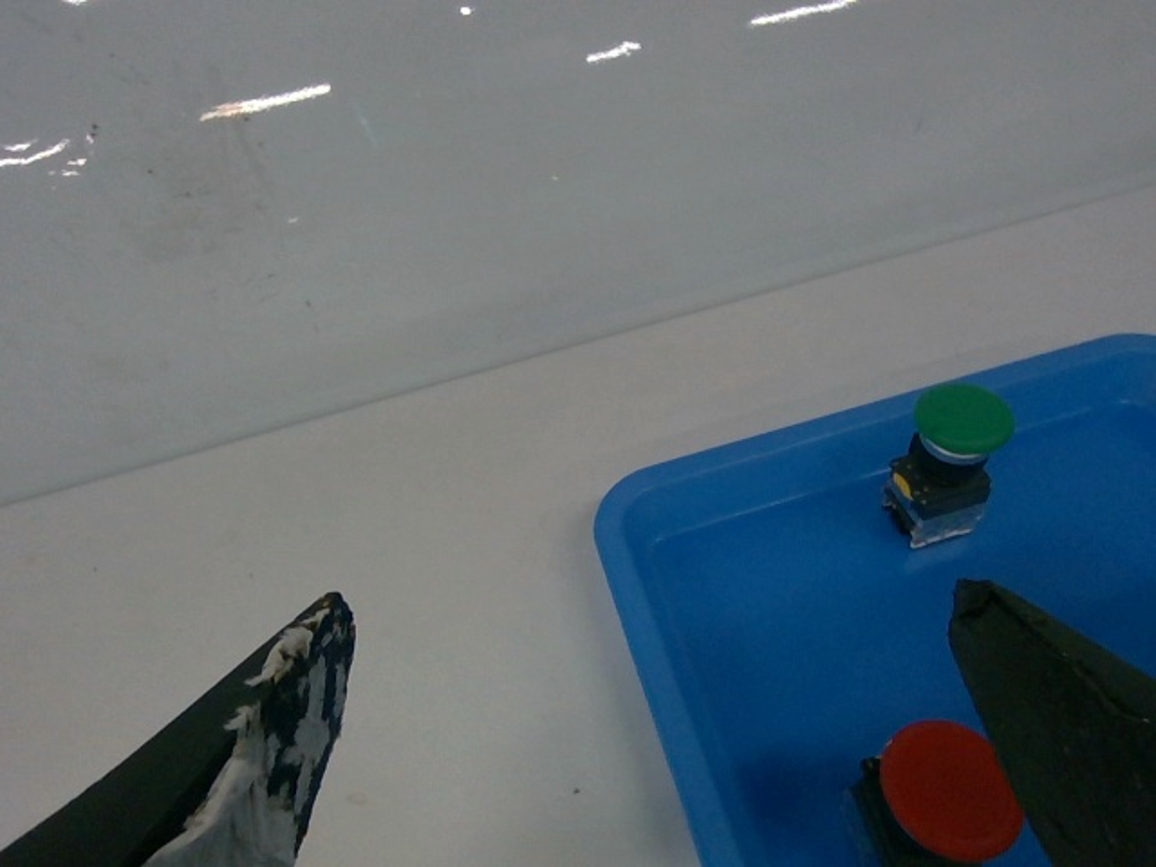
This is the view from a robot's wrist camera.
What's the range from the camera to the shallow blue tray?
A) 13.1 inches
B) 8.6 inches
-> A) 13.1 inches
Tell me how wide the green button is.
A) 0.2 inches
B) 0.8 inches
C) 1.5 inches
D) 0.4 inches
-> C) 1.5 inches
